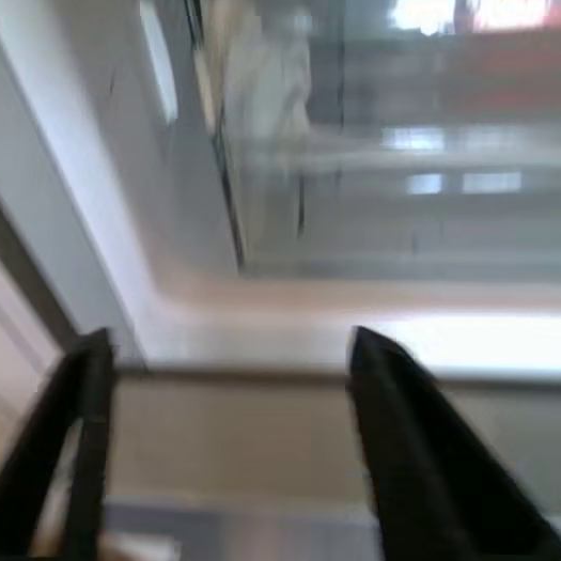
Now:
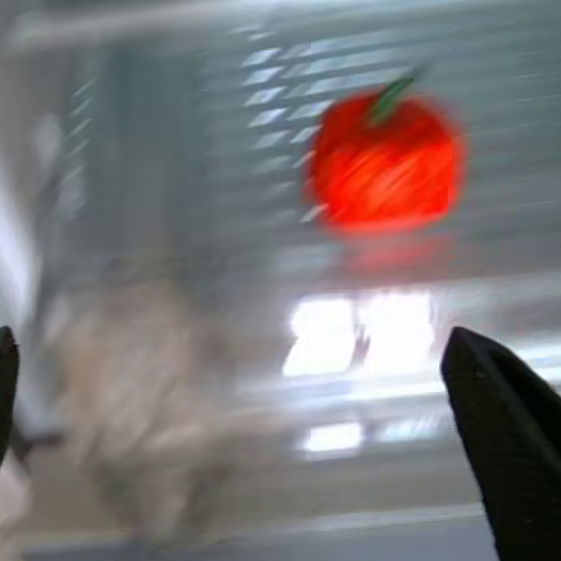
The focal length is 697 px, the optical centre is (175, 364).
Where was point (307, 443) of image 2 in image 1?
hidden
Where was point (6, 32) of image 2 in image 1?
out of view
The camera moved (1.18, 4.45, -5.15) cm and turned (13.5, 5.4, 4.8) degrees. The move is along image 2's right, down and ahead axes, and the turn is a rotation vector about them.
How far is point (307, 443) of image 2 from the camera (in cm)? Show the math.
Match in image 1: hidden, so can't triangulate
Estimated depth ~ 36.8 cm
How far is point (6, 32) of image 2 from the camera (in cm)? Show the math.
Match in image 1: out of view, so can't triangulate
Estimated depth ~ 23.2 cm
